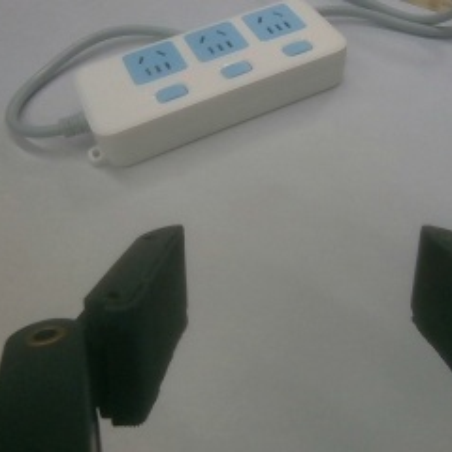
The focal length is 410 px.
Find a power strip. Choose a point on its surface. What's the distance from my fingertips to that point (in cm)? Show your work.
Where the fingertips would meet: at (297, 249), depth ~ 11.2 cm
Power strip: at (209, 72), depth ~ 25.1 cm
Forward = object depth - fingertip depth = 25.1 - 11.2 = 13.9 cm
Right of the fingertips ~ -4.2 cm
Down from the fingertips ~ -10.1 cm
Straight-line distance = sqrt(forward**2 + right**2 + down**2) = sqrt(13.9**2 + (-4.2)**2 + (-10.1)**2) = 17.7 cm
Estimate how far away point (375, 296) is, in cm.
19.9
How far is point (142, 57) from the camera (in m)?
0.261
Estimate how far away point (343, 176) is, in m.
0.240
